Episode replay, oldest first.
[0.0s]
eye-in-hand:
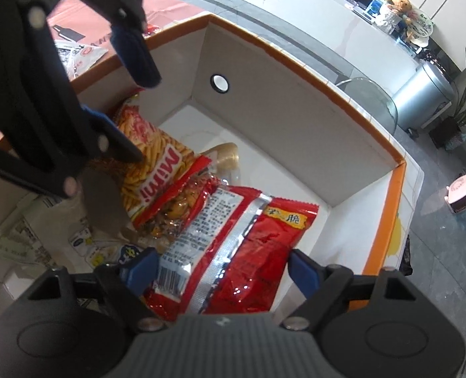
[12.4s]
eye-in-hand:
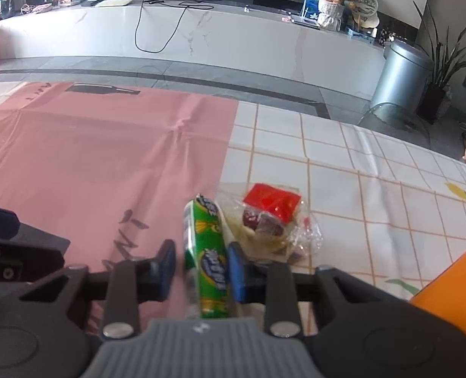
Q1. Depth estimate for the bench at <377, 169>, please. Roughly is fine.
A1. 0.26 m

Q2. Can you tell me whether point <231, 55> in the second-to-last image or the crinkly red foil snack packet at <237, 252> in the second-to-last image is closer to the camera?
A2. the crinkly red foil snack packet at <237, 252> in the second-to-last image

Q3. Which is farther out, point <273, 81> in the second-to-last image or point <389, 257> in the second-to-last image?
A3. point <389, 257> in the second-to-last image

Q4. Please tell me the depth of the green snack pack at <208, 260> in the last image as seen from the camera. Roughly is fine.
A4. 0.13 m

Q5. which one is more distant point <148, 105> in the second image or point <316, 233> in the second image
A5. point <148, 105> in the second image

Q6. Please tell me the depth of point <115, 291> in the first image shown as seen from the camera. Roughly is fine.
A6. 0.07 m

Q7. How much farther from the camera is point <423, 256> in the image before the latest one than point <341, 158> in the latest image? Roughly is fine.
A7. 0.57 m

